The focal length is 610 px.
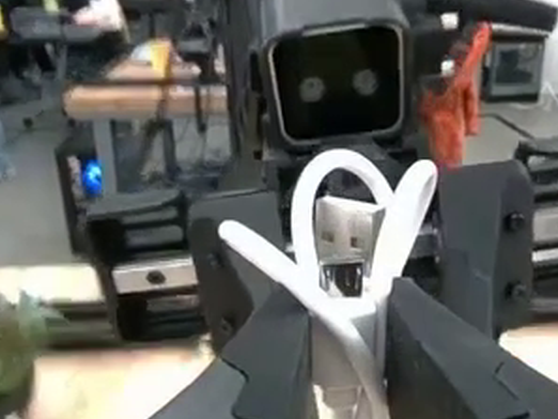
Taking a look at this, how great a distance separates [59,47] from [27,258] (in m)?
1.450

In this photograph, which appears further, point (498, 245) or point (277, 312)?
point (498, 245)

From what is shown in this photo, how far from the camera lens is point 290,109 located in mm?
189

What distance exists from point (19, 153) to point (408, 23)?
3966mm

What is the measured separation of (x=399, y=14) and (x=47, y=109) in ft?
14.899

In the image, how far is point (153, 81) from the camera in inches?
73.62

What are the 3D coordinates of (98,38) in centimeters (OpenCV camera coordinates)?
(-99.8, -94.7, 336.6)

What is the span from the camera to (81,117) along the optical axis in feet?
5.697

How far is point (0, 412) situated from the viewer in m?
0.464

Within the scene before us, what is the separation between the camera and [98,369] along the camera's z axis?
57.7cm

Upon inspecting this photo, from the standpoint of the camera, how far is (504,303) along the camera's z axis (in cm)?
15.7

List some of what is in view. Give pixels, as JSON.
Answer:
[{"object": "white cable", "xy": [342, 237]}]

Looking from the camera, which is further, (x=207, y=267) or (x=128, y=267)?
(x=128, y=267)

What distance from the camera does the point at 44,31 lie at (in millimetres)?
3400

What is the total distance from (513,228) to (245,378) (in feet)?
0.396

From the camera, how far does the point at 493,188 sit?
6.78 inches

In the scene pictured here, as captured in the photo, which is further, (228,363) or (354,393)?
(354,393)

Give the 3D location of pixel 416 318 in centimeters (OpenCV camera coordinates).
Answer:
(2.0, 1.6, 8.8)
